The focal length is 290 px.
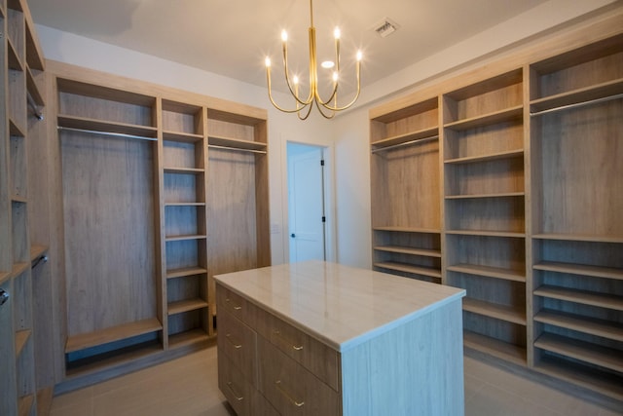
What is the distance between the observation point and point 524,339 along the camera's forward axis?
2.46 m

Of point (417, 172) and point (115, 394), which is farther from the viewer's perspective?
point (417, 172)

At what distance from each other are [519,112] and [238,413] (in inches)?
116

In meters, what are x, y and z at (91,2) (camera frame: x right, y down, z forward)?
(-1.58, -1.48, 2.09)

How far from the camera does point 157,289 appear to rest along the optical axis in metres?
2.81

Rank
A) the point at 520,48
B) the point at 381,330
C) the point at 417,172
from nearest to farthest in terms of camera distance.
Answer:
the point at 381,330 → the point at 520,48 → the point at 417,172

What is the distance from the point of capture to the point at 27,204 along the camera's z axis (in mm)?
1483

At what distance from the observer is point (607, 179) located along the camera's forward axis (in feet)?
6.70

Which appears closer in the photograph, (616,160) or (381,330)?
(381,330)

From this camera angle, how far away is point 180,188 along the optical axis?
9.90 ft

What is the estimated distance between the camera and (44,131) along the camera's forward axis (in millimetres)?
2070

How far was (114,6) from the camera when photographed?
2152 mm

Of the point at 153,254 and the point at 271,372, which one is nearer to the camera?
the point at 271,372

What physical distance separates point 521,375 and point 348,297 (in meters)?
1.80

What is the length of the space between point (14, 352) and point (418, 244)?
318 centimetres

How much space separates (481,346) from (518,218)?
1.14m

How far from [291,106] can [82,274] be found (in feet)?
9.76

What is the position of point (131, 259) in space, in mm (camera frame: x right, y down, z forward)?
(-1706, 490, 2758)

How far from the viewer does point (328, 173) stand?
4.32 m

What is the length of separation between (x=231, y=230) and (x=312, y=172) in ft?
5.74

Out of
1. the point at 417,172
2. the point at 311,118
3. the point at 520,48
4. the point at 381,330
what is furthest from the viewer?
the point at 311,118

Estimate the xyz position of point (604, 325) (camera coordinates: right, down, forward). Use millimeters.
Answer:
(1993, 800, 1972)

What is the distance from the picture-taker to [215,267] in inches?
127
